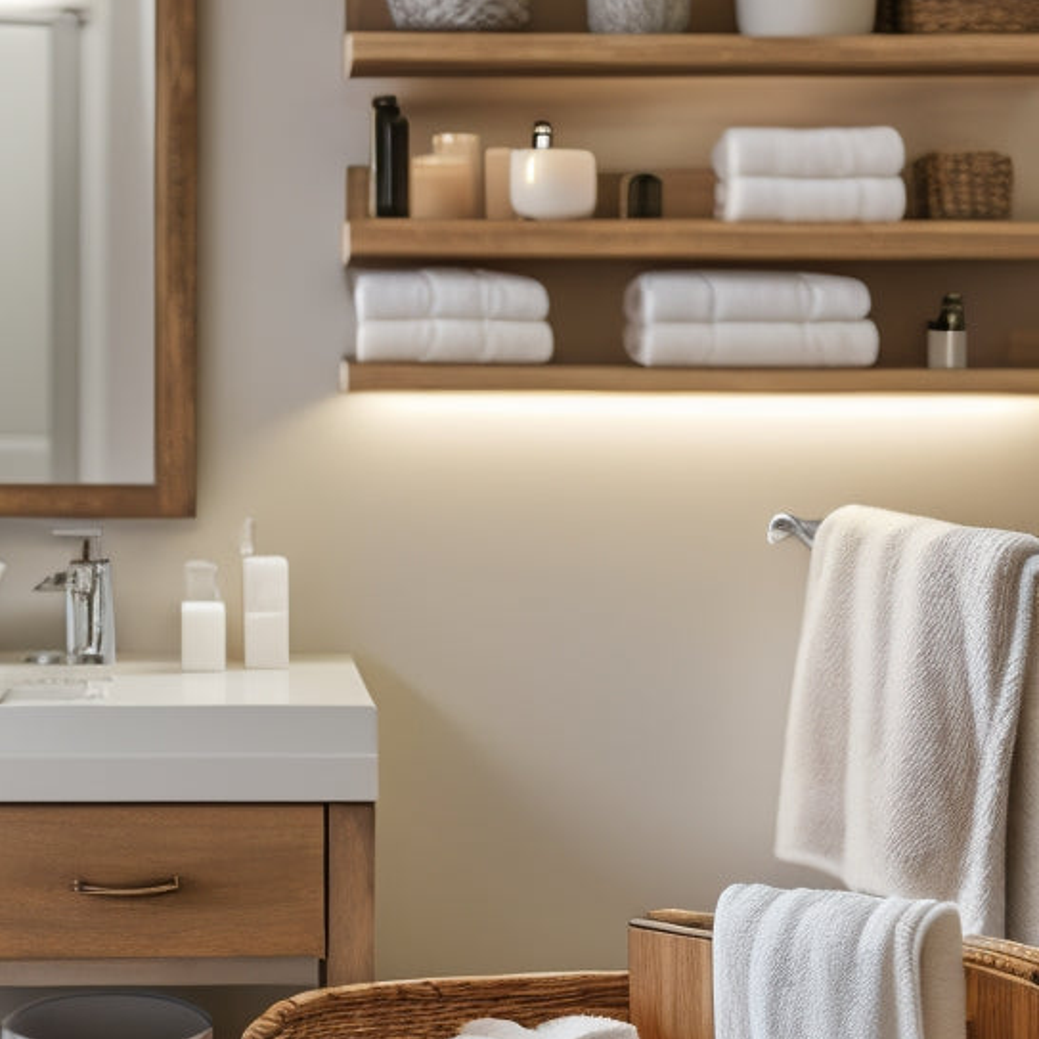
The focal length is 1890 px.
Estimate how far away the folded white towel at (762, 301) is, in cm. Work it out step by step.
Edges: (623, 296), (870, 296)
Physical span ≈ 32.7 cm
Span in the image = 870 - 623 = 247 px
Depth = focal length · physical span / span in the image = 1890 · 32.7 / 247 = 250.2 cm
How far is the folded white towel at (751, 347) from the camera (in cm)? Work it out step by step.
Edges: (625, 349), (879, 344)
Physical span ≈ 33.7 cm
Span in the image = √((879 - 625)² + (349 - 344)²) = 254 px
Depth = focal length · physical span / span in the image = 1890 · 33.7 / 254 = 250.8 cm
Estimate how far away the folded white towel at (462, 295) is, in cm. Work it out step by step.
Edges: (353, 294), (547, 295)
Physical span ≈ 25.5 cm
Span in the image = √((547 - 353)² + (295 - 294)²) = 194 px
Depth = focal length · physical span / span in the image = 1890 · 25.5 / 194 = 248.4 cm
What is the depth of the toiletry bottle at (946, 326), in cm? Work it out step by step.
Edges: (950, 293), (949, 370)
Physical span ≈ 10.5 cm
Span in the image = √((950 - 949)² + (370 - 293)²) = 77 px
Depth = focal length · physical span / span in the image = 1890 · 10.5 / 77 = 257.7 cm
